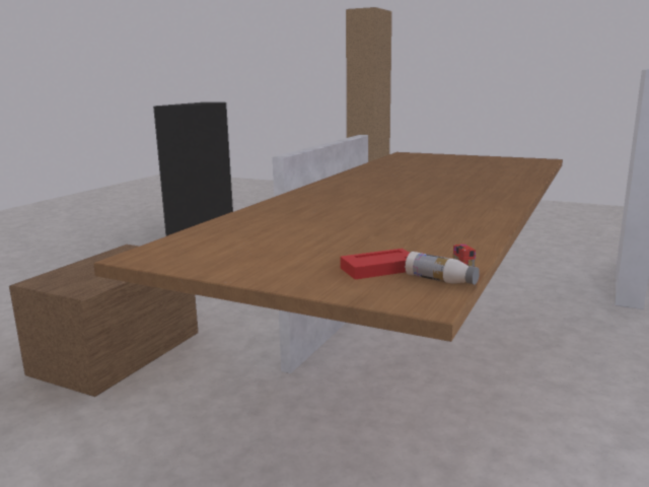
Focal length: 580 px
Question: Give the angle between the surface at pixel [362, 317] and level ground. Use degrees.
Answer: 90°

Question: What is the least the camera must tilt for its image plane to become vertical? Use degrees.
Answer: 16°

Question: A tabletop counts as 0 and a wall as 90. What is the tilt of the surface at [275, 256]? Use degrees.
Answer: 0°

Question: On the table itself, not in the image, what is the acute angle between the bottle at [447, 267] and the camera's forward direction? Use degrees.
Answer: 53°

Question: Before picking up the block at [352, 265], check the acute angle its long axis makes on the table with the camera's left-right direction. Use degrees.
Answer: 20°

